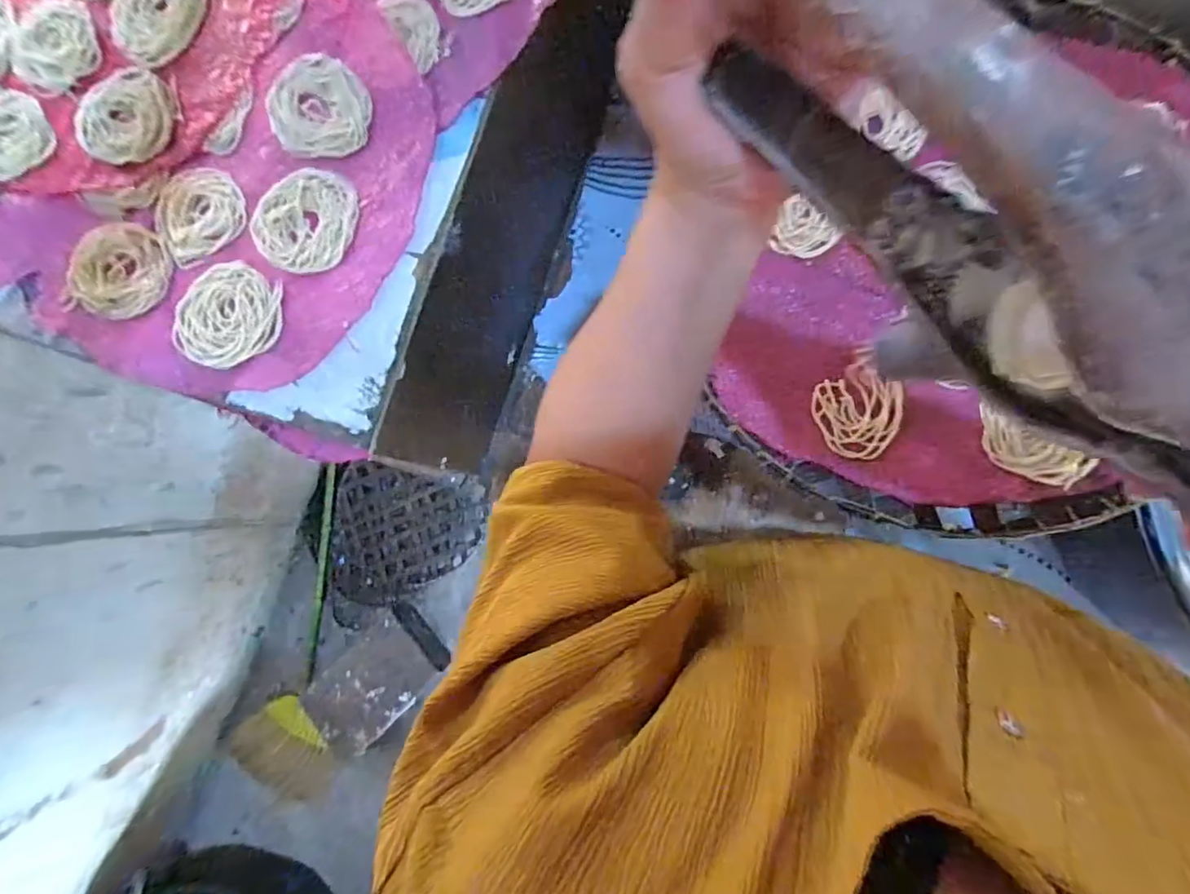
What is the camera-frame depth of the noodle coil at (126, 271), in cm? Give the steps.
Edge pixels: (66, 272), (173, 272)
True size parallel to the image plane: about 7.9 cm
Size in the image = 173 - 66 = 107 px
Focal length: about 540 px
Distance from the camera = focal length * true size / size in the image = 540 * 7.9 / 107 = 39.9 cm
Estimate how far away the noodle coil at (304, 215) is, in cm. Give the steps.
Edge pixels: (250, 221), (358, 221)
True size parallel to the image plane: about 7.8 cm
Size in the image = 358 - 250 = 108 px
Distance from the camera = focal length * true size / size in the image = 540 * 7.8 / 108 = 39.0 cm
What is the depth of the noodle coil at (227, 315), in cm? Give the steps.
Edge pixels: (173, 315), (283, 315)
True size parallel to the image plane: about 7.8 cm
Size in the image = 283 - 173 = 110 px
Distance from the camera = focal length * true size / size in the image = 540 * 7.8 / 110 = 38.3 cm
